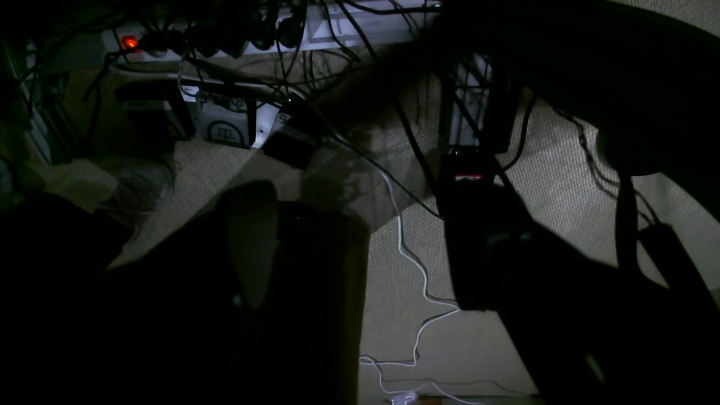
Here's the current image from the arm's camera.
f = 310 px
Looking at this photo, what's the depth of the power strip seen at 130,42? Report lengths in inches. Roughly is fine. 17
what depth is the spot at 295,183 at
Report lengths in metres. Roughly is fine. 0.66
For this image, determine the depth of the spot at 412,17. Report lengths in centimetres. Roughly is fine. 45
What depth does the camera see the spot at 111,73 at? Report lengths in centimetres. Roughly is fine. 51
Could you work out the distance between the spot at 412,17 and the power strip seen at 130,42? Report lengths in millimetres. 417
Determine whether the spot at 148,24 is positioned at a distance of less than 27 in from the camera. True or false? True.
